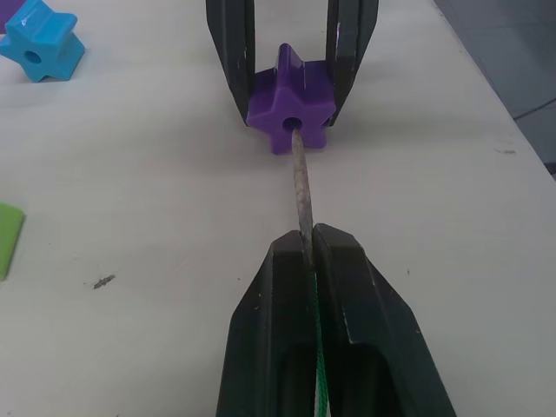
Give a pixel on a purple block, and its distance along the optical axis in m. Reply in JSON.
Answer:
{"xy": [292, 98], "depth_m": 0.121}

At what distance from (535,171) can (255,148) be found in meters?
0.109

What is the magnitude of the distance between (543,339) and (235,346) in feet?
0.298

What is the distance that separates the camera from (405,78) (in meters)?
0.162

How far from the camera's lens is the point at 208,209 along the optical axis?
130 millimetres

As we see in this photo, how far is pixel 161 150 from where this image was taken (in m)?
0.149

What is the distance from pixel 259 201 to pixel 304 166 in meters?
0.022

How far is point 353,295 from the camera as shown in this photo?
0.066 metres

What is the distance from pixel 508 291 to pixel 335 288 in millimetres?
71

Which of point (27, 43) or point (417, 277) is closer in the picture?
point (417, 277)

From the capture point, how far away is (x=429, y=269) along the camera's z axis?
0.110m

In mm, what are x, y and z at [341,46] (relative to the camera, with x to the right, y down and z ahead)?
(23, -58, 123)

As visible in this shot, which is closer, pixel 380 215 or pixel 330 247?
pixel 330 247

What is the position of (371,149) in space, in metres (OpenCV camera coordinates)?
(0.038, -0.024, 0.139)

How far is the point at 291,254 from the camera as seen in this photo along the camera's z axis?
0.077 m

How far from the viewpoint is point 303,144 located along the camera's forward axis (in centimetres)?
13.9

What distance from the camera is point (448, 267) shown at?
11.0 centimetres

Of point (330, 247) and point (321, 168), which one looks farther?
point (321, 168)
